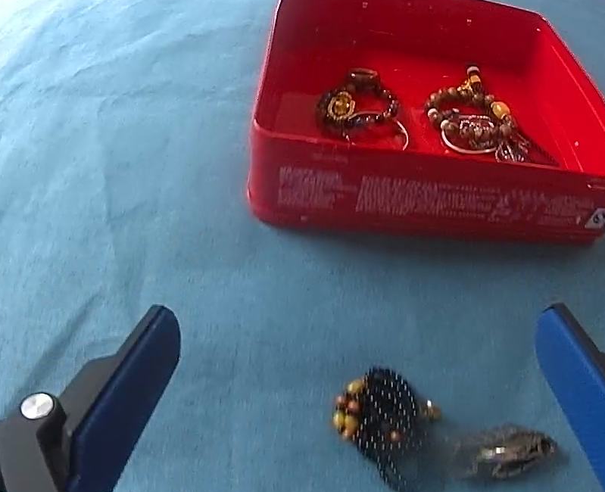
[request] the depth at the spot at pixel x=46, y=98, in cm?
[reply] The depth is 32.6 centimeters.
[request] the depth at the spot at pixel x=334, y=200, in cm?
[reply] The depth is 25.8 centimeters.
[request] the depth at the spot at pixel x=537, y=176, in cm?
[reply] The depth is 23.5 centimeters.
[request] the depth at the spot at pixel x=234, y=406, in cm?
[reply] The depth is 21.4 centimeters.
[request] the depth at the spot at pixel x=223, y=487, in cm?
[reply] The depth is 19.1 centimeters.
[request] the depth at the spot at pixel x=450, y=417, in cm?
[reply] The depth is 21.7 centimeters.
